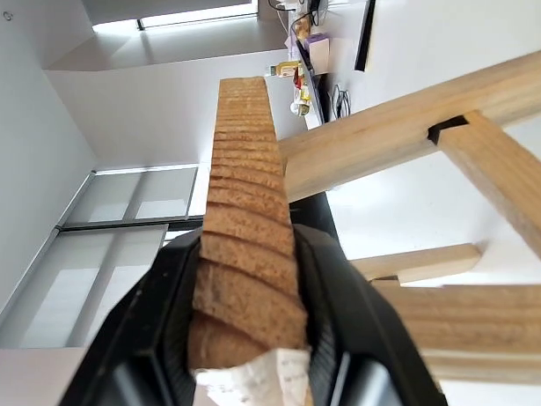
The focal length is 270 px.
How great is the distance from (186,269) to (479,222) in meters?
0.310

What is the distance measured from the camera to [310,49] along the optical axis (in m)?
0.825

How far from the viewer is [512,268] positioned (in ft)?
0.779

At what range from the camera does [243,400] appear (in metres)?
0.064

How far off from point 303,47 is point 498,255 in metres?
0.880

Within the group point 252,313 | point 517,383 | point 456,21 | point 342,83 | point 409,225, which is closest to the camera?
point 252,313

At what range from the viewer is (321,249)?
72 mm

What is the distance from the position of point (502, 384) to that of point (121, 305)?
0.121 m

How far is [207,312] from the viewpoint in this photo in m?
0.066

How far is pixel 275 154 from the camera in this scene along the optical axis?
0.104m

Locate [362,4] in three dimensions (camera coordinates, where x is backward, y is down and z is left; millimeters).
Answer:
(-554, -387, -181)

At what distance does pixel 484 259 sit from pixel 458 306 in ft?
0.752

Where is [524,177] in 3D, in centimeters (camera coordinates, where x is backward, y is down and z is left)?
(-10.6, -1.0, -9.7)

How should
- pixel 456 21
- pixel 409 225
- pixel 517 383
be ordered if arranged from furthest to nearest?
pixel 409 225 > pixel 456 21 > pixel 517 383

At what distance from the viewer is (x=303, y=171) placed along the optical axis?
4.79 inches

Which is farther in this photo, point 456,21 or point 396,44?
point 396,44

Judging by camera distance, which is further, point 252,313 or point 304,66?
point 304,66

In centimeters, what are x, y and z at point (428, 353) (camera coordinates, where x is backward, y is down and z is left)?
(-8.5, 4.8, -5.1)

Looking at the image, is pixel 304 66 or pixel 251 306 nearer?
pixel 251 306

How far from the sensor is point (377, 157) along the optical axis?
4.82 inches

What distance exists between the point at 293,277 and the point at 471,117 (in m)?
0.109

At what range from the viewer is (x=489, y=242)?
26.3 centimetres

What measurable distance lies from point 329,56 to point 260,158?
0.864m
